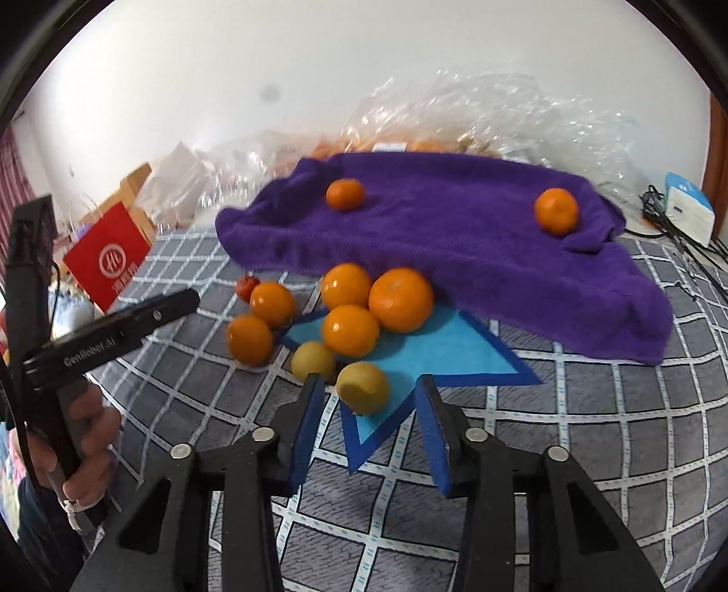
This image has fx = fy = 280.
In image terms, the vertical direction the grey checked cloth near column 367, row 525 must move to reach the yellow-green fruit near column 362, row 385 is up.
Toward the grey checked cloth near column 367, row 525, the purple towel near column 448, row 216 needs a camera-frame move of 7.5 cm left, 18.4 cm down and 14.8 cm back.
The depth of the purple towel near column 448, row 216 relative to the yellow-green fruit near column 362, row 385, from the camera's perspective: farther.
